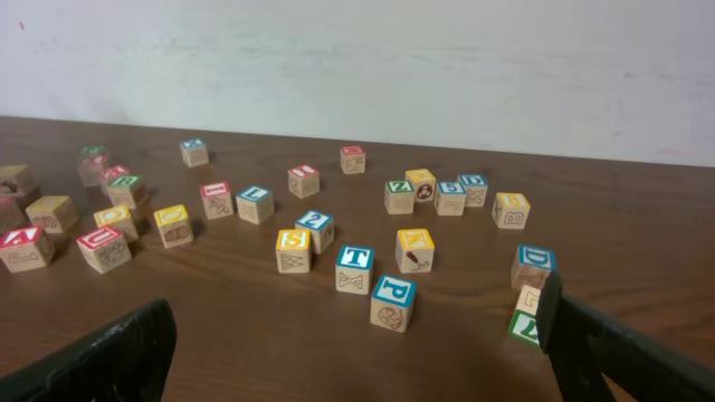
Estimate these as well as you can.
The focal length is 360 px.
Which direction, left or right, must x grow across the image so that the block at (x=393, y=294) gets a larger x than the yellow-faced cube at (x=509, y=212)?
Answer: left
Does a leftward nudge carry the yellow-faced cube at (x=509, y=212) away from the centre or toward the centre of the image?
Answer: toward the centre
